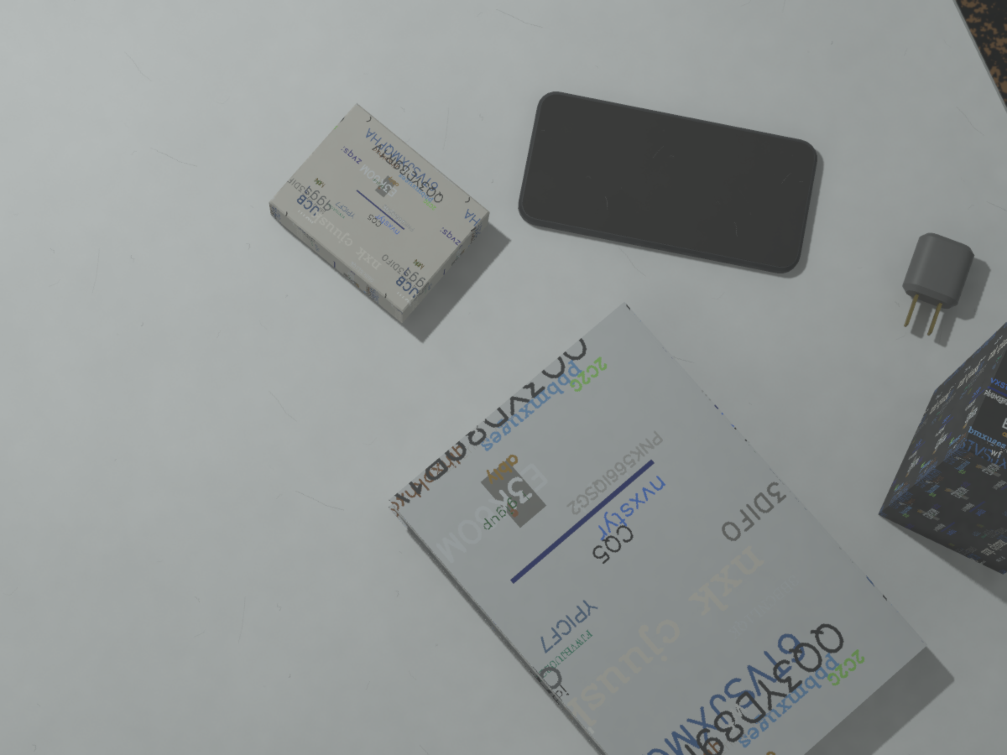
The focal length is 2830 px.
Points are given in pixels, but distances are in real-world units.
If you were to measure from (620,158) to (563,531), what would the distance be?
0.199 metres

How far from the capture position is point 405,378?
4.709 feet

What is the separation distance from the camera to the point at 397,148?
4.691ft

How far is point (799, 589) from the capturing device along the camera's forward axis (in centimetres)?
140.0

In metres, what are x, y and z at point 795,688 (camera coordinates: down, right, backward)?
(0.153, 0.143, -1.390)

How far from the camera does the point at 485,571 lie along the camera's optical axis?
1394 millimetres

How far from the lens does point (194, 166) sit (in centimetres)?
145.1

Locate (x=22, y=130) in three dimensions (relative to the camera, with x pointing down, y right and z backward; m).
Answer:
(-0.127, -0.246, -1.451)

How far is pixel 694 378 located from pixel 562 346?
69 mm

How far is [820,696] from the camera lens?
1390 mm

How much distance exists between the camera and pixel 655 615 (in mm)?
1394

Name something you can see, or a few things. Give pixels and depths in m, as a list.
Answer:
- box [378,212]: 1.423 m
- phone [668,182]: 1.453 m

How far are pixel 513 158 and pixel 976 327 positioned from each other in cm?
25.3

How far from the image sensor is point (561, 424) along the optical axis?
1.410m

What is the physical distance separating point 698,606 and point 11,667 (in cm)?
34.0
